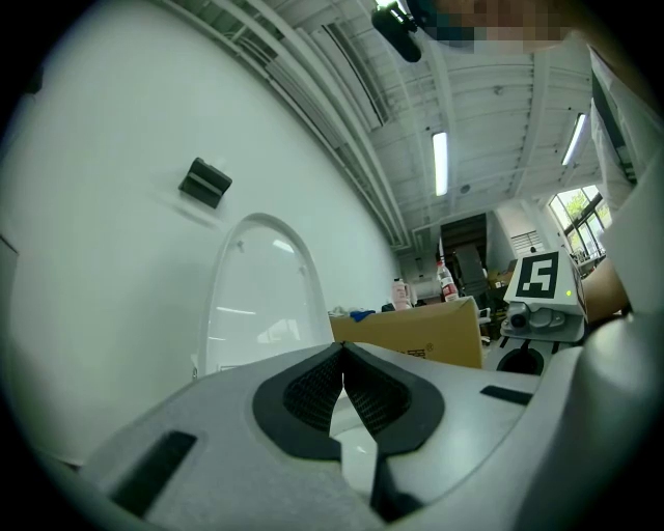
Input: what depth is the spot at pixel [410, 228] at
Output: It's about 368.3 centimeters away.
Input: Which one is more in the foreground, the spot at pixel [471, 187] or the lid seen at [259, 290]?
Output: The lid seen at [259, 290], it seems.
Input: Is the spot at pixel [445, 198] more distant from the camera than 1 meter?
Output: yes
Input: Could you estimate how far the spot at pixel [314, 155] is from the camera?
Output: Looks like 143.2 centimeters.
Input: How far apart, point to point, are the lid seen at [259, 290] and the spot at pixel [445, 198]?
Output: It's about 366.4 centimeters.
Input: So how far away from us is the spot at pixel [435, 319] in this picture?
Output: The camera is 59.3 centimeters from the spot at pixel [435, 319].
